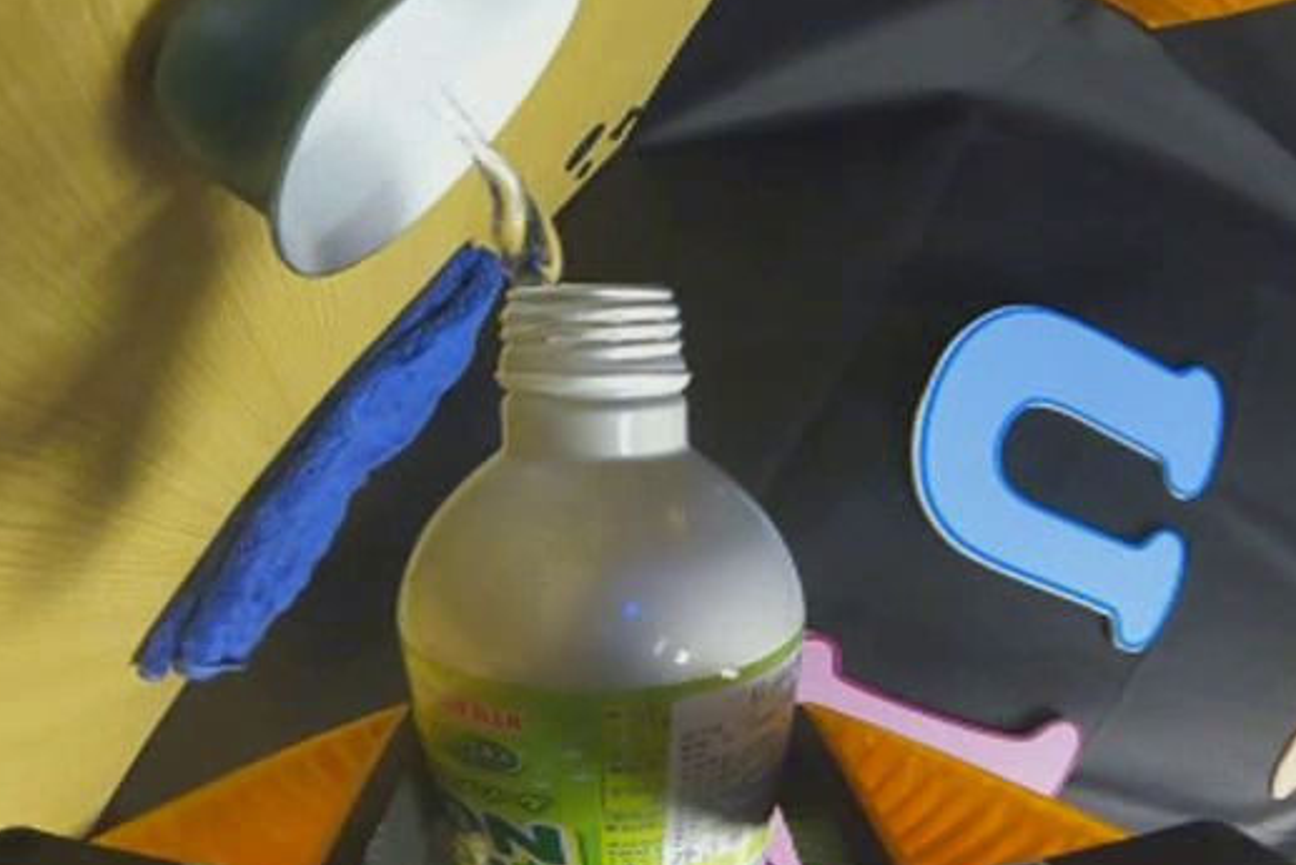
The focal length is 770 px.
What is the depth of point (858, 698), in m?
0.511
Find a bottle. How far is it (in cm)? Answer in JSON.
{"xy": [595, 585], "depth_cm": 10.1}
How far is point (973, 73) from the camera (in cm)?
51.5
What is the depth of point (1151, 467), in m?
0.561
